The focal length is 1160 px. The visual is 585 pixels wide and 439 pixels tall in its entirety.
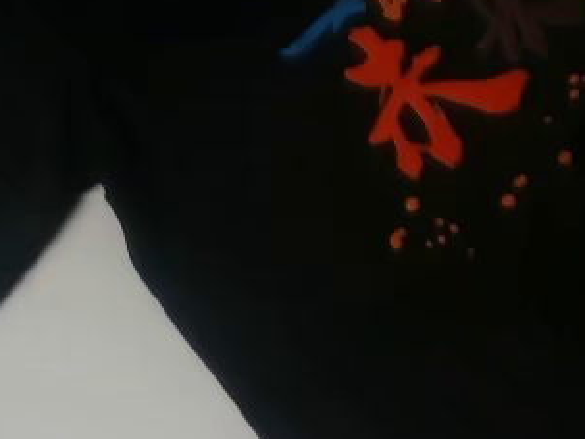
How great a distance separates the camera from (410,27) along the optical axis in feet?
1.615

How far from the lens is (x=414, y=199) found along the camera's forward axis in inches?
18.42

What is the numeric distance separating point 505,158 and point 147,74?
0.154 m

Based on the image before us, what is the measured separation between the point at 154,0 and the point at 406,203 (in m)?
0.144

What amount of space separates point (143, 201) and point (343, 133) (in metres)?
0.087

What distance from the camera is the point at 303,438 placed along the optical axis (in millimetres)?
441

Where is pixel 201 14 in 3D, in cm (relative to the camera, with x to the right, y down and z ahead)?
(-4.0, -8.9, 50.3)

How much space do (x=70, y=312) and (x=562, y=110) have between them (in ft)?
0.705

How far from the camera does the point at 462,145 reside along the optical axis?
47.4 centimetres

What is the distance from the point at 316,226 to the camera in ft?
1.530

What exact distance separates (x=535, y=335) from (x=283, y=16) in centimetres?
17.2

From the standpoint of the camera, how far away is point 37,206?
48.3cm

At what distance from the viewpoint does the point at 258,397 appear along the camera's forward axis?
17.64 inches

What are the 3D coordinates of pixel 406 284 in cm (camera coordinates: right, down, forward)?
(4.5, 2.5, 45.6)

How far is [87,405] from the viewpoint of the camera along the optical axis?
455mm

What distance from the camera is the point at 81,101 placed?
49.5 centimetres

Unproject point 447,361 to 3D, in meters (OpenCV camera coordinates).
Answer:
(0.058, 0.053, 0.443)

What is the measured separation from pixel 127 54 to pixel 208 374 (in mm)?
143
